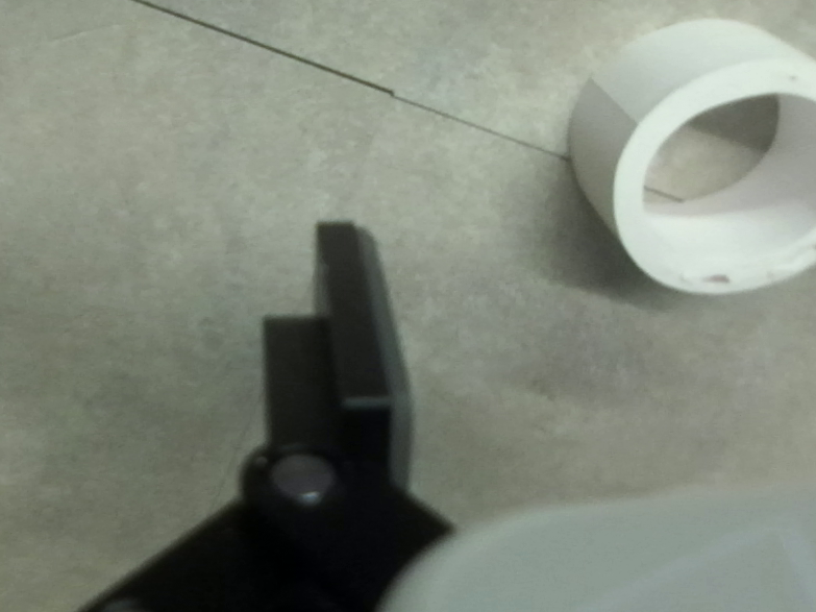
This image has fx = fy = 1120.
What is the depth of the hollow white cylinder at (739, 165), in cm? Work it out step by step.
True span ≈ 7.3 cm
Opposite edges: (645, 35), (811, 265)
Apparent span = √((811 − 645)² + (265 − 35)²) = 284 px
Depth = focal length × true span ÷ apparent span = 1120 × 7.3 ÷ 284 = 28.8 cm
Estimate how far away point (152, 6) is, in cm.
29.4
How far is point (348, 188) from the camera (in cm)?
31.7
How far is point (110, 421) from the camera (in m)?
0.346
